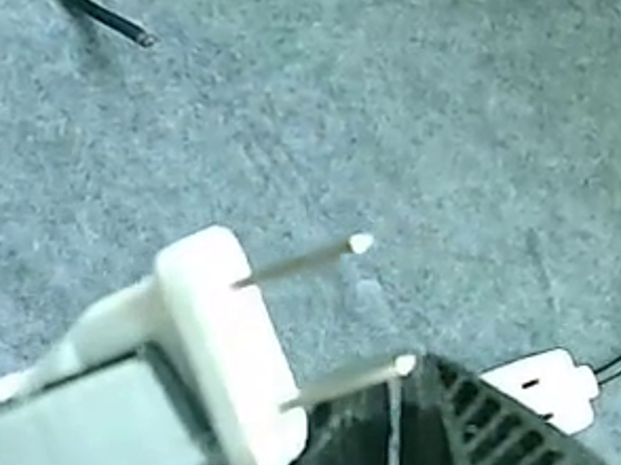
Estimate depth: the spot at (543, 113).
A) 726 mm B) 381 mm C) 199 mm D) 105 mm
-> B
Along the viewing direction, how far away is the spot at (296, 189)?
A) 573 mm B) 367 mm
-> B
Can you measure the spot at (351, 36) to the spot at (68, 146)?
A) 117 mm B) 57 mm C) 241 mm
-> A
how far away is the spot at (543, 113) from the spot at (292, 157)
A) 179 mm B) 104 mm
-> B
